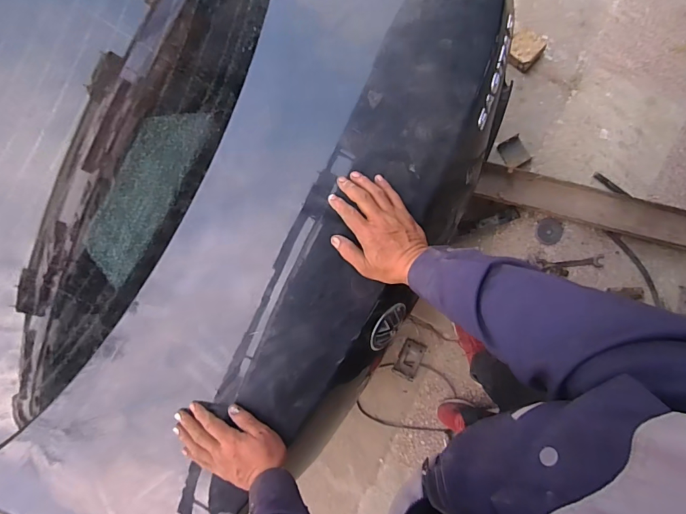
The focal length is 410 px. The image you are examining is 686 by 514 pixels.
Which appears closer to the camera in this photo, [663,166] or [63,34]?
[663,166]

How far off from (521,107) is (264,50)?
1120 mm

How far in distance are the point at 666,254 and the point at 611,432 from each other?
4.536ft

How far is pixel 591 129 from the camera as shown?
4.402 ft

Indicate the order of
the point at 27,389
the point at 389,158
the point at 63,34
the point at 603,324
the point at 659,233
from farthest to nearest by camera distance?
1. the point at 63,34
2. the point at 27,389
3. the point at 659,233
4. the point at 389,158
5. the point at 603,324

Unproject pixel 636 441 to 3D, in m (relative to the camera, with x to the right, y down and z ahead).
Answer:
(0.176, 0.111, 0.224)

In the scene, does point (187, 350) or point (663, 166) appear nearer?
point (187, 350)

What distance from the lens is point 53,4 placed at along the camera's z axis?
1.623 meters

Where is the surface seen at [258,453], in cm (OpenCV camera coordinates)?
(-12.8, 30.5, 62.3)

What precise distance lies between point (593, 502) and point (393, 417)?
1312 mm

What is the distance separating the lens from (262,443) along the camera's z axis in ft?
2.074

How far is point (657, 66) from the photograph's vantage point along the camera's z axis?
136.0 centimetres

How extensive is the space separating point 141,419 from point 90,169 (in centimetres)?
109.4

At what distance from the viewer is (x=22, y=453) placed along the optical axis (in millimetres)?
747

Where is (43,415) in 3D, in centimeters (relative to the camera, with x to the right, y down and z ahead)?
(-51.0, 27.5, 72.9)

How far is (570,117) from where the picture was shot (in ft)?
4.512

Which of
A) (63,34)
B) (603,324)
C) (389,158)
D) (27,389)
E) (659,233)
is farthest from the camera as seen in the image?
(63,34)

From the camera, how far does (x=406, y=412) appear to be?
57.30 inches

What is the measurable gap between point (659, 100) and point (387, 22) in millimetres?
1240

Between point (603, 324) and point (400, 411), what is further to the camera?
point (400, 411)

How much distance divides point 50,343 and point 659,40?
7.663ft

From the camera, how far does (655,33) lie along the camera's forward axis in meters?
1.367

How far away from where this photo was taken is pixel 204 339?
0.683m
